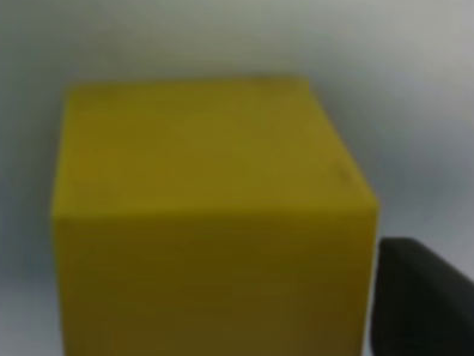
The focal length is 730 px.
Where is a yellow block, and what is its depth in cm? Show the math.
Pixel: (216, 207)
Edges: (54, 223), (375, 223)
Size in the image = 375 − 54 = 321 px
True size ≈ 4.5 cm
Distance = focal length × true size ÷ size in the image = 730 × 4.5 ÷ 321 = 10.2 cm
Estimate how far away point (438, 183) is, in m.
0.146
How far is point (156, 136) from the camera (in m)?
0.118
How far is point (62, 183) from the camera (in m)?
0.107
